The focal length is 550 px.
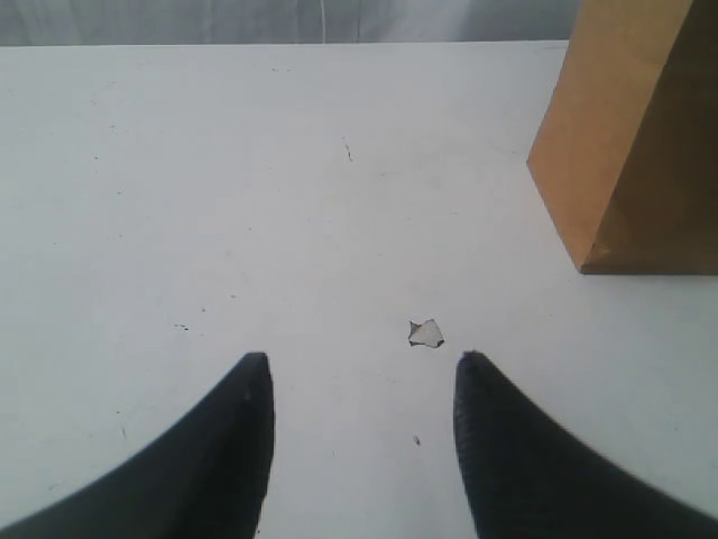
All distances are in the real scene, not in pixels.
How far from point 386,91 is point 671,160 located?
331mm

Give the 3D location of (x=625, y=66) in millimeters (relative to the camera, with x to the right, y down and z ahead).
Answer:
(150, -100, 313)

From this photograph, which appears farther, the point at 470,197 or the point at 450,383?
the point at 470,197

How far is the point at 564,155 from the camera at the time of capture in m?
0.395

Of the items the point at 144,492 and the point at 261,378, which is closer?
the point at 144,492

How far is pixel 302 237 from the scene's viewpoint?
1.260 ft

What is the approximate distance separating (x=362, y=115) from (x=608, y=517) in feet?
1.648

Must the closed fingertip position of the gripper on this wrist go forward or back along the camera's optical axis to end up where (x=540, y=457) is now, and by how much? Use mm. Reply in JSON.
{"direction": "back", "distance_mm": 42}

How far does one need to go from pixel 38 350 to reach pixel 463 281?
0.248 metres

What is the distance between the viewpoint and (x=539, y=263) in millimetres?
374

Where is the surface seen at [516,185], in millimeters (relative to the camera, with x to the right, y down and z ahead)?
(130, -48, 450)

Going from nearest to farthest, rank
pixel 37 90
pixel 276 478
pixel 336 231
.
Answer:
pixel 276 478, pixel 336 231, pixel 37 90

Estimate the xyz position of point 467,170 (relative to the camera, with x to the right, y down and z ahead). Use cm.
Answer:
(9.3, -6.3, 46.6)

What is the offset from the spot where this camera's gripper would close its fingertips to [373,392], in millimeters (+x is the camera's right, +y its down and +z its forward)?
(6, 44, 165)

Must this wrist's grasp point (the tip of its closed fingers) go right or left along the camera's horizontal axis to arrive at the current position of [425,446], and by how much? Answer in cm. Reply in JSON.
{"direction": "right", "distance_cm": 3.1}

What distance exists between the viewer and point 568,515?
0.063 metres

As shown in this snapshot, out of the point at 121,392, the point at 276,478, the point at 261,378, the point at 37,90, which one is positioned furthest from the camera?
the point at 37,90

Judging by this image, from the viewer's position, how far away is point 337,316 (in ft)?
1.069

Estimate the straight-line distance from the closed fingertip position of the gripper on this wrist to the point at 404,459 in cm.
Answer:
15.3

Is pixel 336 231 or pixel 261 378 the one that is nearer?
pixel 261 378

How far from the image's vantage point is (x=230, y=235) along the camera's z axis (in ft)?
1.256

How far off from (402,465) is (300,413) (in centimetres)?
5.5

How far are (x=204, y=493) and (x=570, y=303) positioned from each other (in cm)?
30.7

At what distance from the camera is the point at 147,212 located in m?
0.399

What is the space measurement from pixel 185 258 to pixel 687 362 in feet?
1.000

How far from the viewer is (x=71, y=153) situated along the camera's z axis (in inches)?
18.17

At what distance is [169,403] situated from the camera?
275mm
